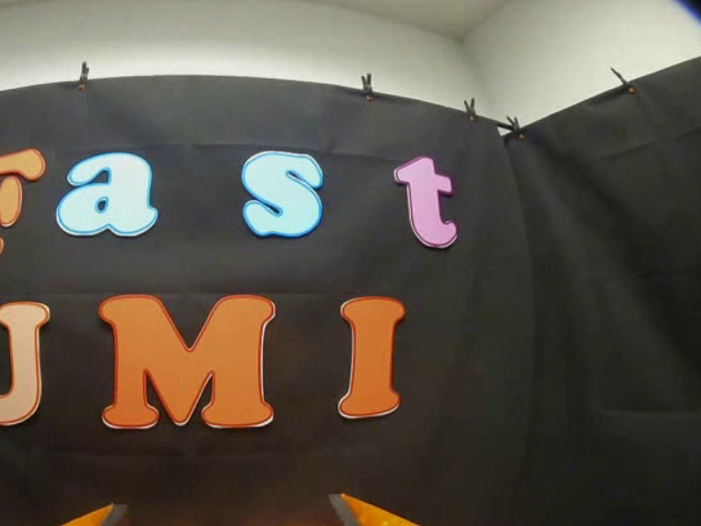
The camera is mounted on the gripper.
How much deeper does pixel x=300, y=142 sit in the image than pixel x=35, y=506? 0.609 metres
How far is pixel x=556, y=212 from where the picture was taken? 1.488 metres
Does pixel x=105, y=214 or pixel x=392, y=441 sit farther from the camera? Pixel x=392, y=441
